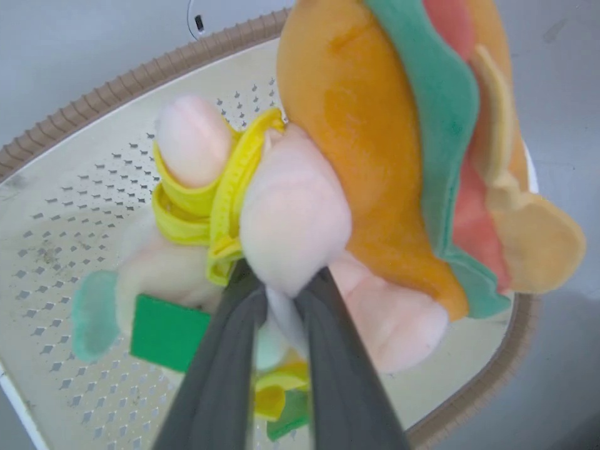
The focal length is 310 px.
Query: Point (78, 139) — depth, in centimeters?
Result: 16.0 cm
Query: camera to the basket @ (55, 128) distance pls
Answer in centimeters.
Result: 15.1 cm
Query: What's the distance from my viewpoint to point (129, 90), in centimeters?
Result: 15.4 cm
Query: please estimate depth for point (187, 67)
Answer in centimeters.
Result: 15.7 cm
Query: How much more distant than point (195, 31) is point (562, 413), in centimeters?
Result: 12.3 cm
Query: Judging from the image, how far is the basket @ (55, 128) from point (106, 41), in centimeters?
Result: 7.8 cm
